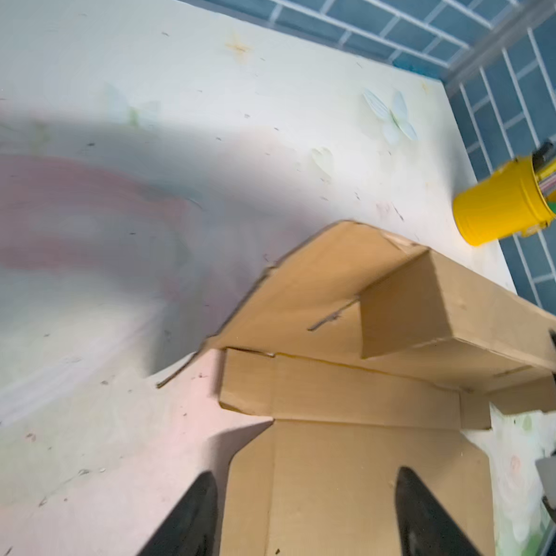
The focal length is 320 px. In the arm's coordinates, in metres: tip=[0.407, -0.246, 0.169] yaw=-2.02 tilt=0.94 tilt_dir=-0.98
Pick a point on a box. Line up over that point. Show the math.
Box: at (386, 306)
Going straight down, the gripper lands at: (166, 441)
Error right in the image: about 0.077 m
Error up in the image: about 0.068 m
Image right, in the arm's axes = (cos(yaw), sin(yaw)) = (cos(-2.02), sin(-2.02)) = (-0.434, -0.901)
Image up, in the arm's axes = (-sin(yaw), cos(yaw)) = (0.901, -0.434)
Move = error right * image right + error up * image up = 0.077 * (-0.434, -0.901) + 0.068 * (0.901, -0.434) = (0.028, -0.099) m
Goal = tip + move = (0.407, -0.246) + (0.028, -0.099) = (0.435, -0.345) m
Length of the move = sqrt(0.028^2 + (-0.099)^2) = 0.103 m
Lined up already (within 0.02 m)? 0.103 >= 0.02, so no
